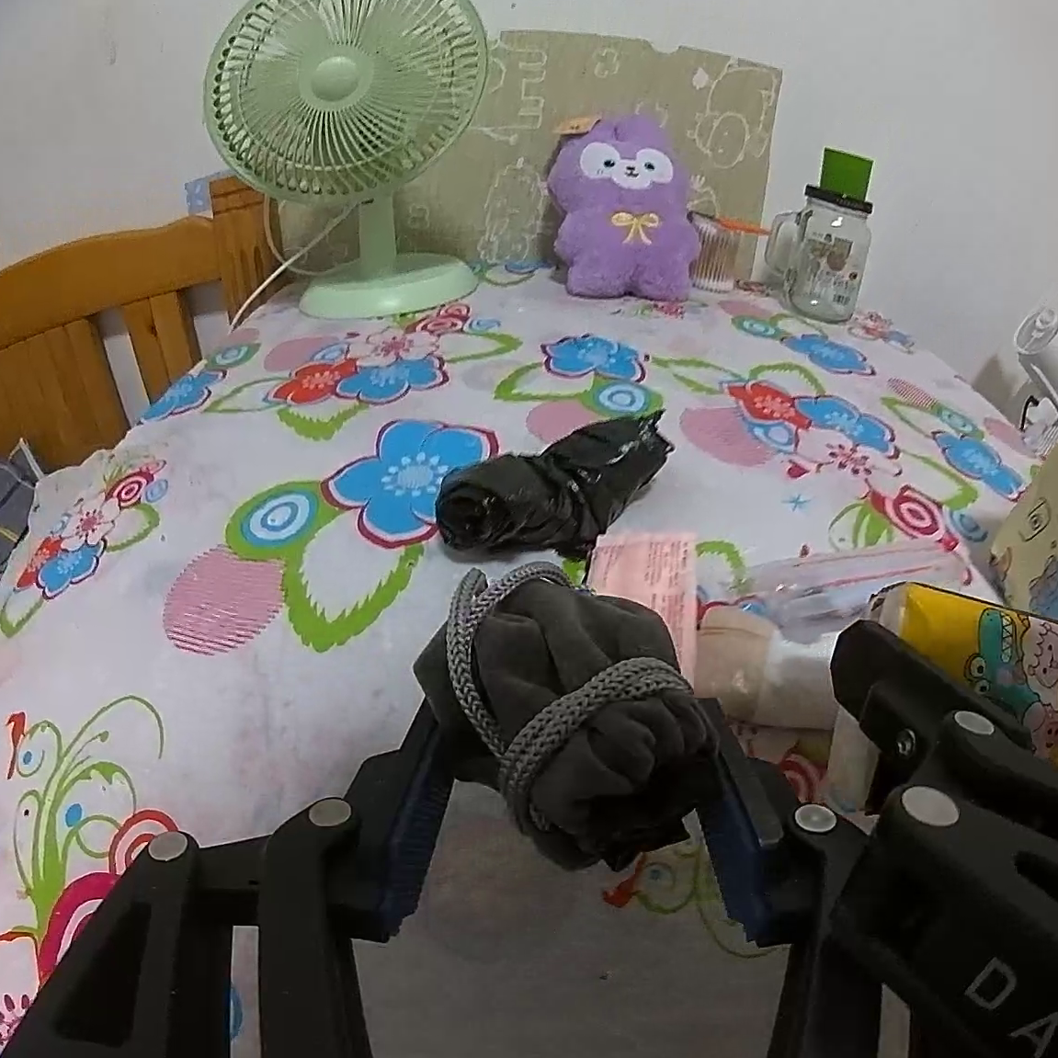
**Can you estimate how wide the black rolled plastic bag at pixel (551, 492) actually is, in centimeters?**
My estimate is 4.6 cm.

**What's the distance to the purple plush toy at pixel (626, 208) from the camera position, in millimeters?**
About 446 mm from the camera.

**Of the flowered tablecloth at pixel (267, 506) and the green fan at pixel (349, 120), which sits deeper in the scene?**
I think the green fan.

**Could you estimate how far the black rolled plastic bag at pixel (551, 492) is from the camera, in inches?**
7.9 in, roughly.

